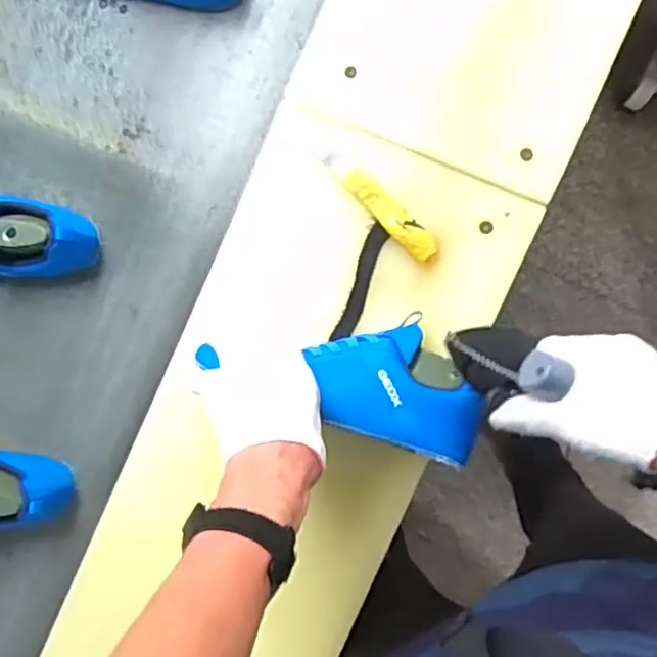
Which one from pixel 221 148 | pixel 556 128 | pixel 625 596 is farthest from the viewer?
pixel 221 148

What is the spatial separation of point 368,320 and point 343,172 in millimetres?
141

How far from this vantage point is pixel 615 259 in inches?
50.43

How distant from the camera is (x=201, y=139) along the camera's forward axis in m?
0.677

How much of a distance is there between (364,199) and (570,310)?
2.735ft

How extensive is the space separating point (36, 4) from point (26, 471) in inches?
19.91

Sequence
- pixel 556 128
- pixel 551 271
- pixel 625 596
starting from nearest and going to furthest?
1. pixel 625 596
2. pixel 556 128
3. pixel 551 271

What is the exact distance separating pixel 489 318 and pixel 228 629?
1.173 feet

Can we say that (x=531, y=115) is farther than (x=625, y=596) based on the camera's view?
Yes

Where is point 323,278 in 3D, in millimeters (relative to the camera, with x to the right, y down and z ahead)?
(-5, -47, 595)

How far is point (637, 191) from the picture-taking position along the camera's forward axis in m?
1.269

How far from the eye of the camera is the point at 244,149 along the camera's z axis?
26.65 inches

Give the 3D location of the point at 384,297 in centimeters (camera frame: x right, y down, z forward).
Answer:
(5.3, -2.9, 59.5)

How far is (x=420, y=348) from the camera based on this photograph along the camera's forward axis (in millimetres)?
560

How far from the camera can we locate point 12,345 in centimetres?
71.0

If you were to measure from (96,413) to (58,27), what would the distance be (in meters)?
0.427

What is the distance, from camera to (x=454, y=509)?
4.315 feet

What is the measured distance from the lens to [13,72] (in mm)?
702

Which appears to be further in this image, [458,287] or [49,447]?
[49,447]

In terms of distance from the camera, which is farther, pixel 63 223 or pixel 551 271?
pixel 551 271

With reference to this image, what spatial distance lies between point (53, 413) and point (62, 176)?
0.261 m

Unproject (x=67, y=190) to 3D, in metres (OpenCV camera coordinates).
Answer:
(-0.286, -0.152, 0.695)

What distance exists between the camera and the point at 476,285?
0.583 metres
